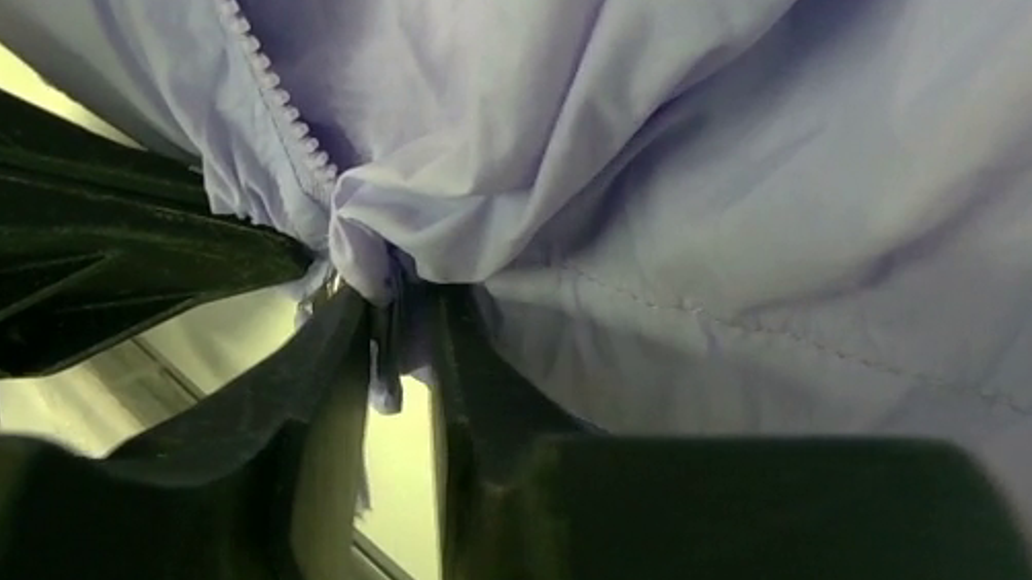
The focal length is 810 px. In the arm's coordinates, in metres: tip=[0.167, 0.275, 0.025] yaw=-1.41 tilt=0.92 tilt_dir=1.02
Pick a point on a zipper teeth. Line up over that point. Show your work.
Zipper teeth: pixel (235, 23)
Spot straight below the gripper: (398, 301)
Offset right in the image ≈ -0.035 m
Offset up in the image ≈ 0.048 m
Image right, in the arm's axes = (cos(yaw), sin(yaw)) = (cos(-1.41), sin(-1.41)) = (0.160, -0.987)
Image up, in the arm's axes = (-sin(yaw), cos(yaw)) = (0.987, 0.160)
Move = offset right × image right + offset up × image up = -0.035 × (0.160, -0.987) + 0.048 × (0.987, 0.160) = (0.042, 0.042) m
Target = tip + move = (0.167, 0.275) + (0.042, 0.042) = (0.209, 0.317) m
Distance to move = √(0.042² + 0.042²) = 0.059 m
Lined up to begin with (within 0.02 m)? 0.059 ≥ 0.02, so no
